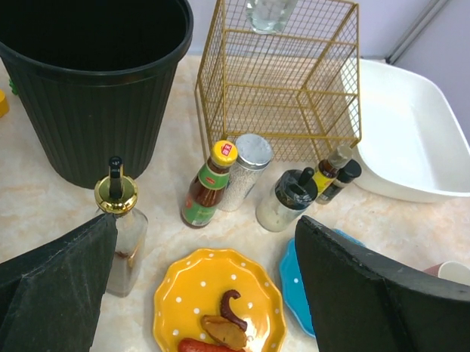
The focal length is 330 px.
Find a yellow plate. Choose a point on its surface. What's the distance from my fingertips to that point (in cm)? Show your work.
Where the fingertips would meet: pixel (202, 223), depth ≈ 14.9 cm
Yellow plate: pixel (216, 271), depth ≈ 51.0 cm
Forward = object depth − fingertip depth = 51.0 − 14.9 = 36.1 cm
Right of the fingertips ≈ 2.2 cm
Down from the fingertips ≈ 12.2 cm
Straight-line distance = √(forward² + right² + down²) = √(36.1² + 2.2² + 12.2²) = 38.2 cm
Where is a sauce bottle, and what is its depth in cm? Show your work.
Position in the image: (205, 196)
Edge pixels: (195, 176), (223, 191)
Apparent span = √((223 − 195)² + (191 − 176)²) = 32 px
True span ≈ 4.4 cm
Distance = focal length × true span / apparent span = 330 × 4.4 / 32 = 45.4 cm
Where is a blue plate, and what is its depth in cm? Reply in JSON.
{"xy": [294, 294], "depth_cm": 51.4}
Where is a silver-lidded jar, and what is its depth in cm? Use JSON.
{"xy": [254, 147], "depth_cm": 47.1}
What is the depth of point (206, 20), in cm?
75.1
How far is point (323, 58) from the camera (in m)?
0.701
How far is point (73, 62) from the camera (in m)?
0.522
